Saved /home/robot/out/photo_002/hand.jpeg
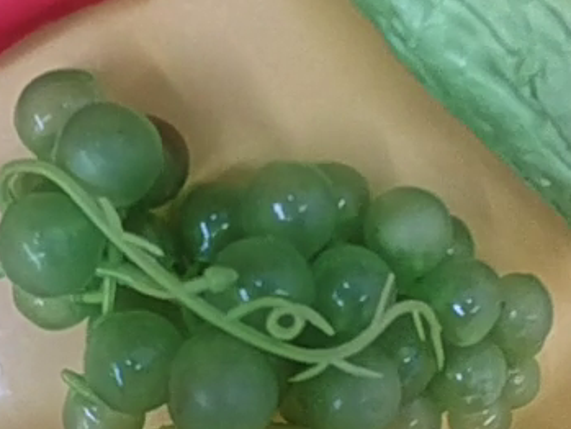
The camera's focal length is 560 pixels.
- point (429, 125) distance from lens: 13.4 cm.
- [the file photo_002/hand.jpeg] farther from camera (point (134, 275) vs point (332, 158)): Point (332, 158).
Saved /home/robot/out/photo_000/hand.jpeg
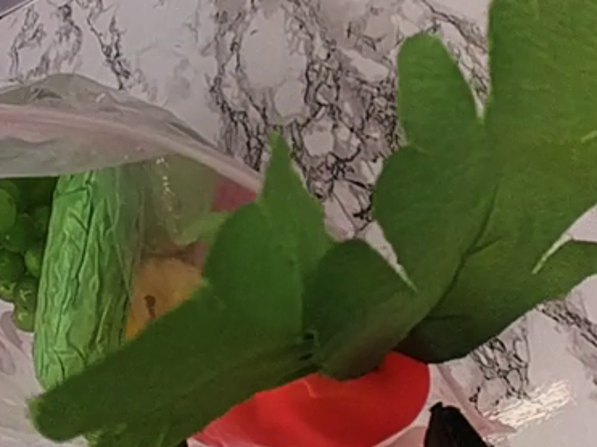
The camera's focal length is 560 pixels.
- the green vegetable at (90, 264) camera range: 20.9 cm.
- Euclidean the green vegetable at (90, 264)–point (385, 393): 13.7 cm.
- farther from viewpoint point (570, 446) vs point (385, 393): Point (570, 446).
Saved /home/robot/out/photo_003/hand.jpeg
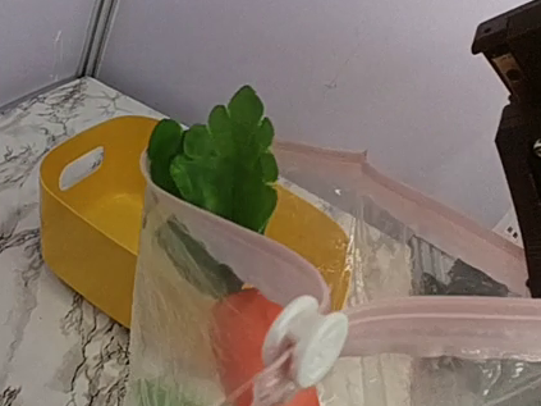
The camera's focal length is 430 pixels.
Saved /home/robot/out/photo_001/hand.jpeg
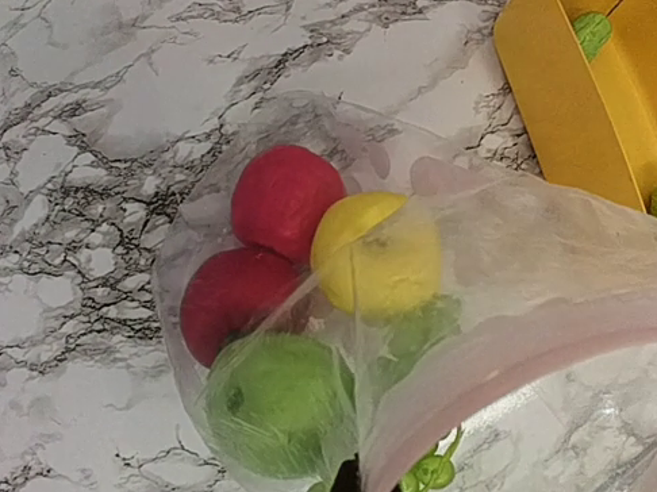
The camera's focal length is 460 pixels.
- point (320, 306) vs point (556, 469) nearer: Point (320, 306).
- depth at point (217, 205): 33.0 cm.
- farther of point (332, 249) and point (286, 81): Point (286, 81).
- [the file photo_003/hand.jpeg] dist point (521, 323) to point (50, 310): 40.4 cm.
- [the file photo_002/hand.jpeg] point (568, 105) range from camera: 10.0 cm.
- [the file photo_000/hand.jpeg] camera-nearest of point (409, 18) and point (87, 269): Point (87, 269).
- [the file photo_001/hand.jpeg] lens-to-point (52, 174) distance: 31.4 cm.
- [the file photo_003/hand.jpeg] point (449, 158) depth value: 71.6 cm.
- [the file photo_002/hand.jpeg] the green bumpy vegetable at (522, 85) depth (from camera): 9.9 cm.
